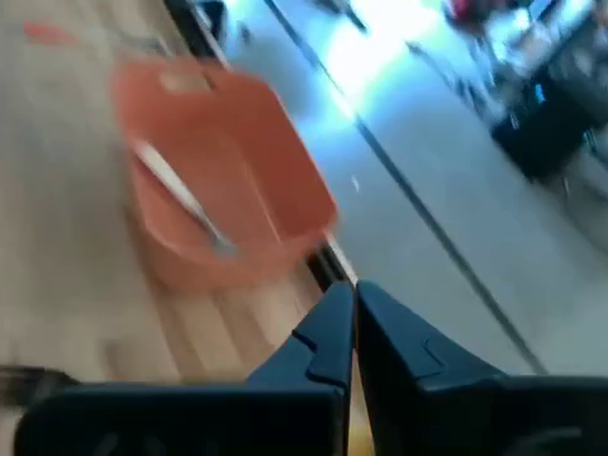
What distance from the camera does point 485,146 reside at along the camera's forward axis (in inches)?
104.41

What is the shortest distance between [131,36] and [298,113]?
1.66 meters

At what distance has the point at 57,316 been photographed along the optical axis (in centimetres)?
28.5

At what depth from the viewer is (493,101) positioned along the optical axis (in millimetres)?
3077

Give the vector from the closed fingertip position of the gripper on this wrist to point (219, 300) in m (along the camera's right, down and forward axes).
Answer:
(-0.082, 0.040, 0.227)

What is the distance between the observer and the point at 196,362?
0.30 meters

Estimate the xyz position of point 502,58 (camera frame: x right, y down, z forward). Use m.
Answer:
(1.662, -1.417, 3.380)

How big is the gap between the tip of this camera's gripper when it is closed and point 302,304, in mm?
258

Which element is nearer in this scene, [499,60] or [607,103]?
[607,103]

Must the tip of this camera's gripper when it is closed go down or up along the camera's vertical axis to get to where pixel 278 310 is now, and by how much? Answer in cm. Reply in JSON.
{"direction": "down", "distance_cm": 5.2}

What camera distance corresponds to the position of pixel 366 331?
0.281 feet

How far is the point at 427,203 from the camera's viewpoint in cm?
204.6

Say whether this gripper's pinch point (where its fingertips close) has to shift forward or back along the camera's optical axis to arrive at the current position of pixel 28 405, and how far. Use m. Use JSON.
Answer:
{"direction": "forward", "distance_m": 0.140}

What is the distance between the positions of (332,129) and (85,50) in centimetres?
175.0

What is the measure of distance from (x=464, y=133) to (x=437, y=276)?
4.265 ft

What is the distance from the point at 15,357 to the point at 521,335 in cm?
186.0

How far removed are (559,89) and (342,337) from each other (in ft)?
9.54

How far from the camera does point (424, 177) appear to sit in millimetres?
2171

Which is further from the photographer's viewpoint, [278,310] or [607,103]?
[607,103]

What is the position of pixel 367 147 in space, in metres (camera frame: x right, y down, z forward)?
(0.338, -0.422, 2.152)

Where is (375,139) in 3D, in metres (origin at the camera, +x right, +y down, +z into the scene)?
(0.389, -0.476, 2.217)

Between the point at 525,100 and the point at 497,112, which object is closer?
the point at 525,100

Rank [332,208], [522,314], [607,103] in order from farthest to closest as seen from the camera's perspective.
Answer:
[607,103] → [522,314] → [332,208]

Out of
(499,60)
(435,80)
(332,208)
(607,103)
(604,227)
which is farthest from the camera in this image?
(499,60)

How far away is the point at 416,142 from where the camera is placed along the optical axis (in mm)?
2355

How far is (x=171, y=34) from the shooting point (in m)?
0.53

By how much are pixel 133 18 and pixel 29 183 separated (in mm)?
298
